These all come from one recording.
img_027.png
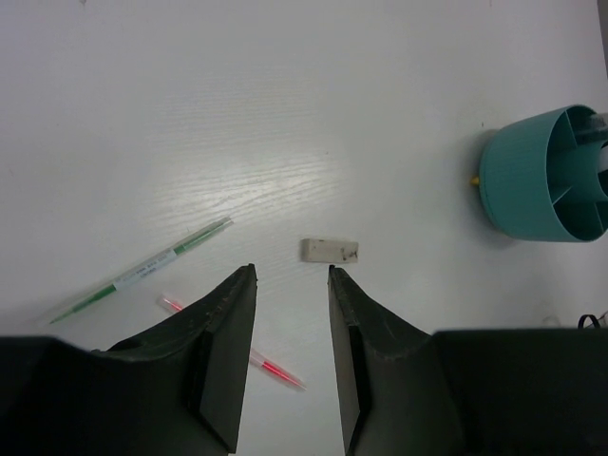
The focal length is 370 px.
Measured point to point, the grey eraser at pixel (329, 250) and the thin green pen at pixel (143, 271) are 0.16 metres apart.
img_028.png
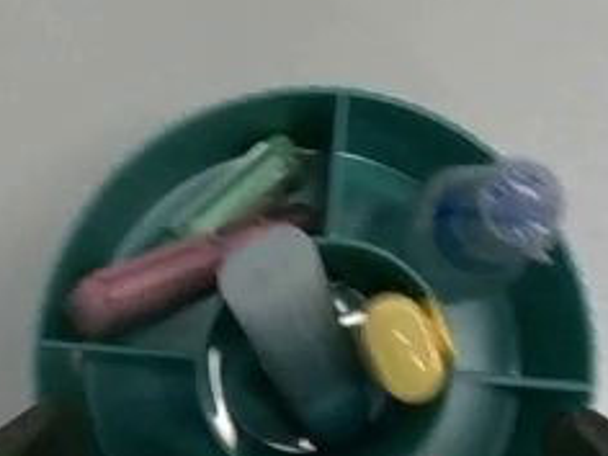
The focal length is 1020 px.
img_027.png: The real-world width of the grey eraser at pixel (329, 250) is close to 0.02 metres.
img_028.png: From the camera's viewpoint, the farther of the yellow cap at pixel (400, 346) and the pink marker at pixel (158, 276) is the pink marker.
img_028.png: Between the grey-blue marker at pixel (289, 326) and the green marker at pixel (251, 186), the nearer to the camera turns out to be the grey-blue marker.
